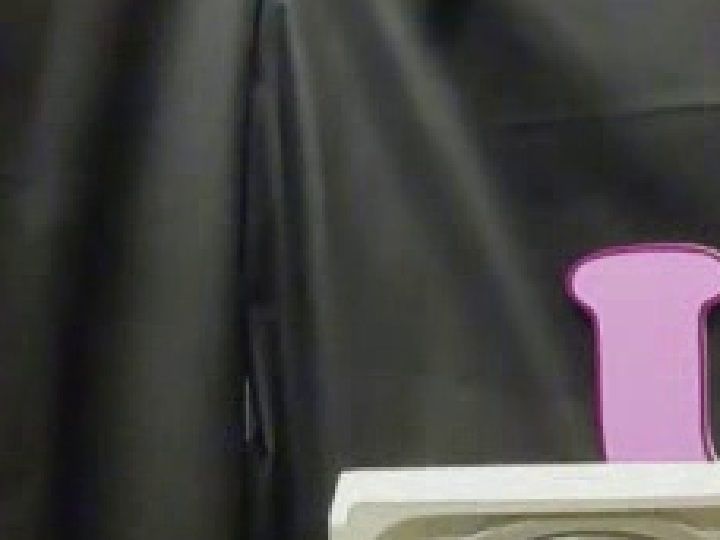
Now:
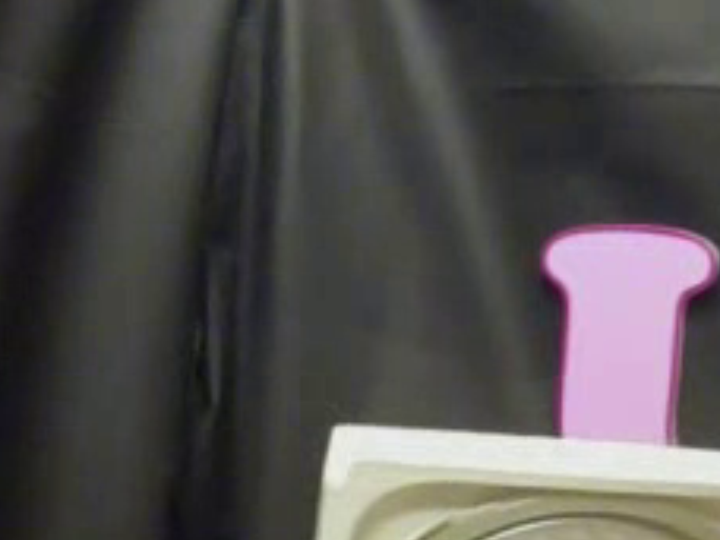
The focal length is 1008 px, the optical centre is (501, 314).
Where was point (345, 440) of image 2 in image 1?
[349, 483]
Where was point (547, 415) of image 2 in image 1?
[588, 434]
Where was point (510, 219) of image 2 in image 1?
[533, 251]
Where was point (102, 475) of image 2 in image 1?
[170, 525]
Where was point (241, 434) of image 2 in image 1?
[297, 480]
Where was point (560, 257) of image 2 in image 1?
[584, 283]
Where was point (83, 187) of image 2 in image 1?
[121, 261]
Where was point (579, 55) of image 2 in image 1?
[578, 87]
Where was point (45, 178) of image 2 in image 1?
[83, 257]
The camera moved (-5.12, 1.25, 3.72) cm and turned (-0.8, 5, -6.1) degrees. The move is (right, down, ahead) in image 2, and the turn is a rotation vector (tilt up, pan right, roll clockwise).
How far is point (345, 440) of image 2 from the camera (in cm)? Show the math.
In image 1: (349, 483)
Lens distortion: too large to triangulate
Depth ≈ 40.7 cm
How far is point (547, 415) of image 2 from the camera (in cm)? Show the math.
In image 1: (588, 434)
Lens distortion: too large to triangulate
Depth ≈ 86.6 cm
